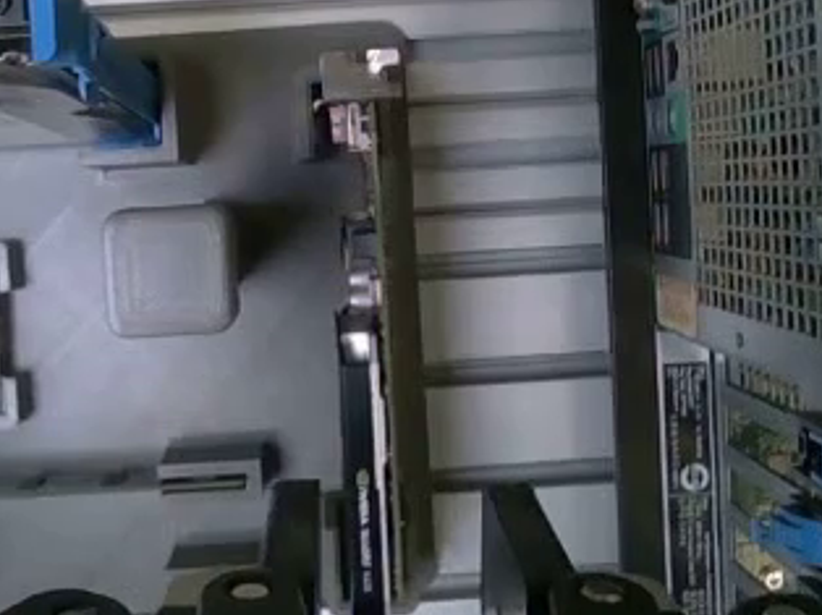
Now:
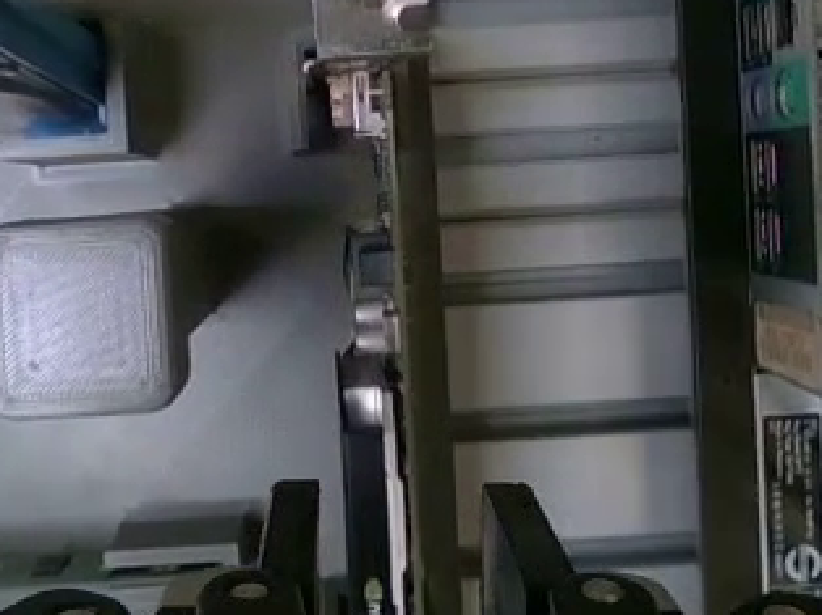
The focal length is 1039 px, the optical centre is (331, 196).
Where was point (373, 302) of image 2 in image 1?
[362, 270]
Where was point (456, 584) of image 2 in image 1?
[429, 500]
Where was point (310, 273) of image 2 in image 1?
[313, 252]
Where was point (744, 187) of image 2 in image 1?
[648, 186]
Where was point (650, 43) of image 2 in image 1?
[578, 74]
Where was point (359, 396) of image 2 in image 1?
[352, 339]
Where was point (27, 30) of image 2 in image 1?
[114, 73]
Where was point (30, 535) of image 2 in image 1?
[95, 457]
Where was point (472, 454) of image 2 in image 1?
[440, 395]
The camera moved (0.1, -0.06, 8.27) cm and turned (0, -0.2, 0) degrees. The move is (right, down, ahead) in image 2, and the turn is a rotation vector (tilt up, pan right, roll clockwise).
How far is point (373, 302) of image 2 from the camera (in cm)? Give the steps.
Match in image 1: (362, 270)
Lens distortion: small
Corrected for the turn = (362, 270) rotated by (0, 0.2, 0) degrees = (366, 270)
Shift in y = 270 - 302 = -32 px
Pixels from centre = 270 - 196 = 74 px
Depth = (focal length · move down - pixels from centre · move ahead) / shift = (1039 · (-0.06) - 74 · 8.27) / (-32) = (-62.34 - 611.98) / (-32) = -674.32 / (-32) = 21.1 cm
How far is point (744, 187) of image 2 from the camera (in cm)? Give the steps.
Match in image 1: (648, 186)
Lens distortion: small
Corrected for the turn = (648, 186) rotated by (0, 0.2, 0) degrees = (652, 186)
Shift in x = 652 - 744 = -92 px
Pixels from centre = 652 - 331 = 321 px
Depth = (focal length · move right - pixels from centre · move ahead) / shift = (1039 · 0.1 - 321 · 8.27) / (-92) = (103.9 - 2654.67) / (-92) = -2550.77 / (-92) = 27.7 cm
